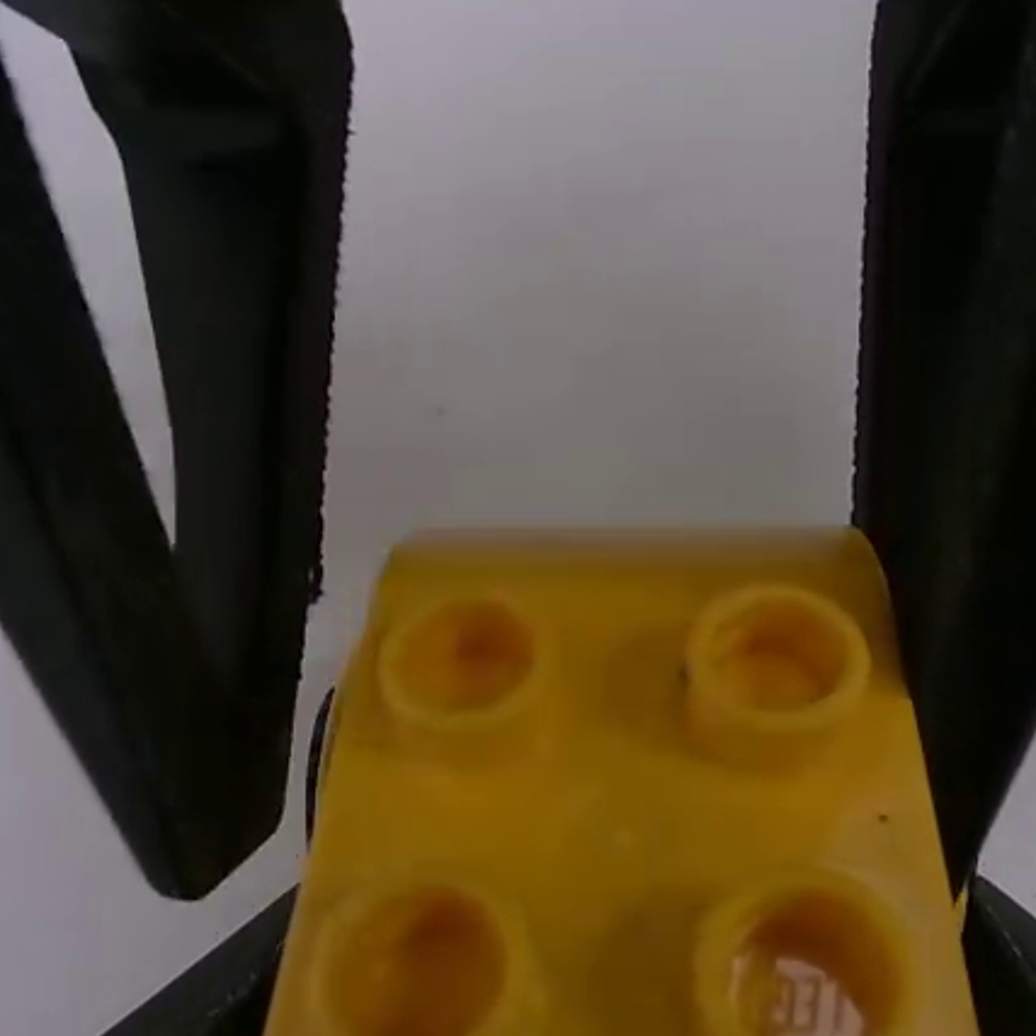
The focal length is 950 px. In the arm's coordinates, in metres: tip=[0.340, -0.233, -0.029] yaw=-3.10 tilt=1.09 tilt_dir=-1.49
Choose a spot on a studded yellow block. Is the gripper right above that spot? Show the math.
Studded yellow block: pixel (612, 804)
Where the gripper would land: (632, 935)
Gap right in the picture ≈ 0.002 m
Gap up in the picture ≈ -0.004 m
Picture right, in the arm's axes = (cos(yaw), sin(yaw)) = (cos(-3.10), sin(-3.10)) = (-0.999, -0.042)
Picture up, in the arm's axes = (-sin(yaw), cos(yaw)) = (0.042, -0.999)
Move = gap right × picture right + gap up × picture up = 0.002 × (-0.999, -0.042) + (-0.004) × (0.042, -0.999) = (-0.002, 0.004) m
New position = tip + move = (0.340, -0.233) + (-0.002, 0.004) = (0.338, -0.229) m
Length of the move = √((-0.002)² + 0.004²) = 0.004 m
Lined up (within 0.02 m)? 0.004 < 0.02, so yes
